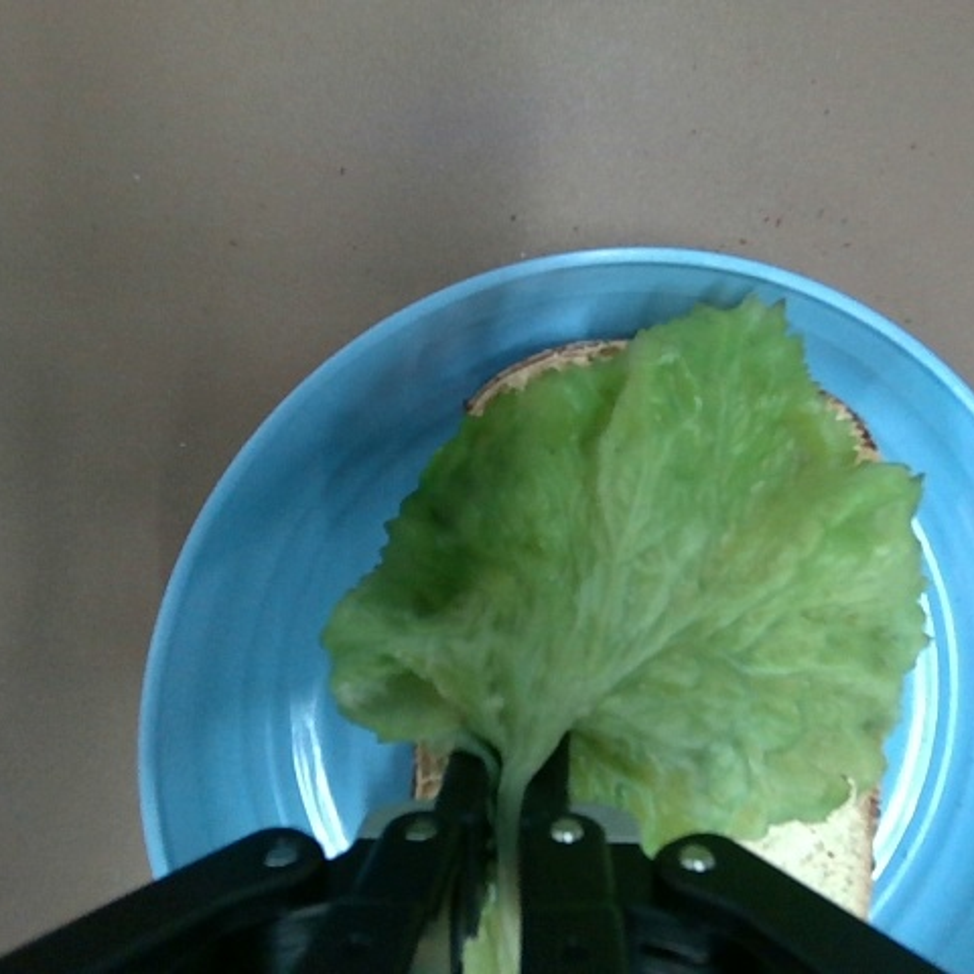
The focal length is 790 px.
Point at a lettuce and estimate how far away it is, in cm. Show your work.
Location: (652, 563)
Edge pixels: (485, 410), (806, 818)
Span in pixels = sqrt((806 - 485)^2 + (818 - 410)^2) = 519 px
True span ≈ 9.8 cm
Depth = focal length * true span / span in pixels = 790 * 9.8 / 519 = 14.9 cm
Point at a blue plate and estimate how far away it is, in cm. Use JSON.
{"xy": [246, 745], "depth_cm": 15.8}
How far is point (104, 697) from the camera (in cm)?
17.0
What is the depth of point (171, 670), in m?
0.15
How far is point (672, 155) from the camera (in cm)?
18.4
